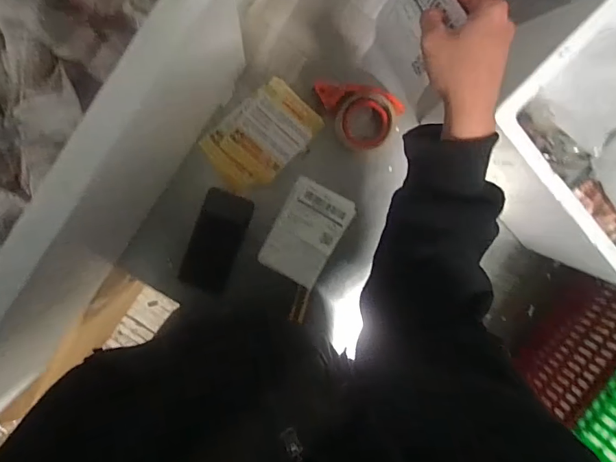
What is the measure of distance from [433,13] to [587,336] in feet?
1.84

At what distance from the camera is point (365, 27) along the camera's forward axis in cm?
66.4

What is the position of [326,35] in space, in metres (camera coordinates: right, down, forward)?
(0.030, -0.310, 0.677)

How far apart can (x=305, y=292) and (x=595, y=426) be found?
17.20 inches

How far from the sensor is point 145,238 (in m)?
0.67

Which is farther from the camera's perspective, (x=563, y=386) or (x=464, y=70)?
(x=563, y=386)

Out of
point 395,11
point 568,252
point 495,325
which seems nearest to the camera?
point 395,11

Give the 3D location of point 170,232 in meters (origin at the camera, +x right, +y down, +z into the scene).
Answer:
(-0.220, 0.002, 0.684)

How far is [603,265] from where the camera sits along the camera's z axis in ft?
1.76

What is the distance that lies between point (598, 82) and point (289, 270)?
484 millimetres

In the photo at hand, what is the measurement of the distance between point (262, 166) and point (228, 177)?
0.06 metres

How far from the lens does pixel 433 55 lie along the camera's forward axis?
0.37 meters

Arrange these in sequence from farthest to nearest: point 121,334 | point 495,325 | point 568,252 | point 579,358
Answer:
point 121,334
point 495,325
point 579,358
point 568,252

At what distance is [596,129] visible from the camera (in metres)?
0.50

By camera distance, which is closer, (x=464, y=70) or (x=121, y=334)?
(x=464, y=70)

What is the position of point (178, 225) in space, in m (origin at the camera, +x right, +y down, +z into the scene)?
(-0.207, -0.009, 0.685)

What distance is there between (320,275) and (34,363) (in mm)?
445

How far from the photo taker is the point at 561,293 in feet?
2.41

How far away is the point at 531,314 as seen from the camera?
75.4 cm

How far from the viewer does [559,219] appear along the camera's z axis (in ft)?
1.75

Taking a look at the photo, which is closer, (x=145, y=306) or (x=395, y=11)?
(x=395, y=11)

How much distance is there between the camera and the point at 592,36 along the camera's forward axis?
47.0 centimetres

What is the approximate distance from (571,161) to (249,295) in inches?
19.43
